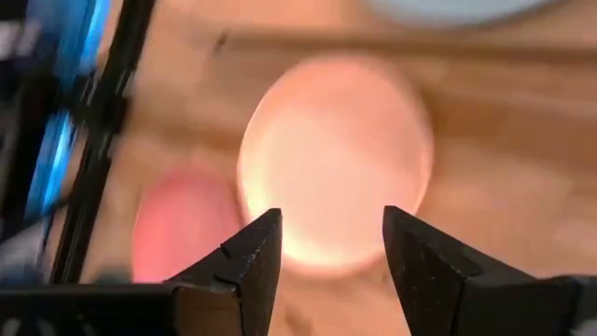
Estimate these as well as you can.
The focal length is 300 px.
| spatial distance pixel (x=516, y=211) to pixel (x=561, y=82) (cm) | 8.7 |
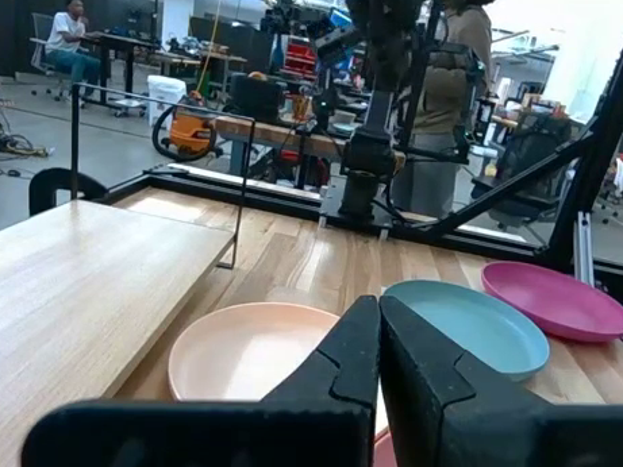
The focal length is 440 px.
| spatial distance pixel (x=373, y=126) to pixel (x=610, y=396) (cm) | 46.1 |
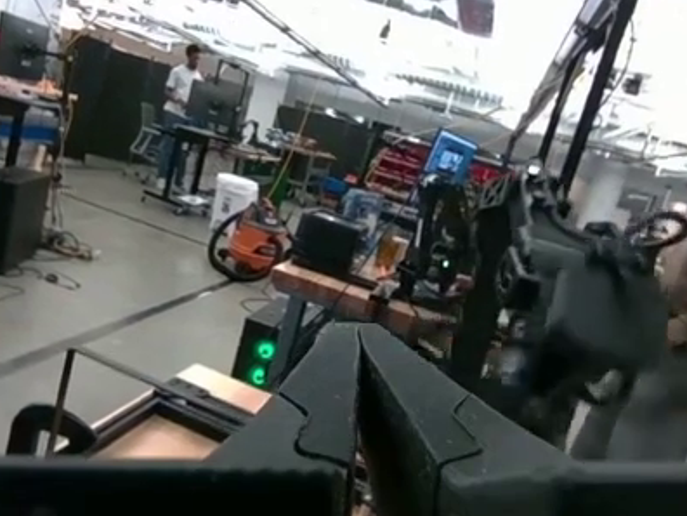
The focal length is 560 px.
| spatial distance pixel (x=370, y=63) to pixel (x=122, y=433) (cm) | 514.3 |
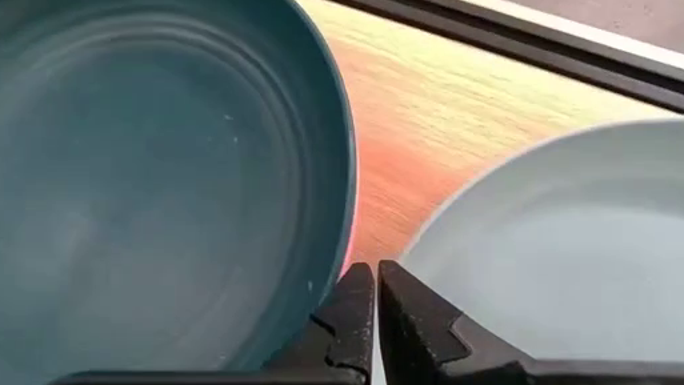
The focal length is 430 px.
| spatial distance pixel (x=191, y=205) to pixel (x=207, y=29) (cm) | 6.8 |
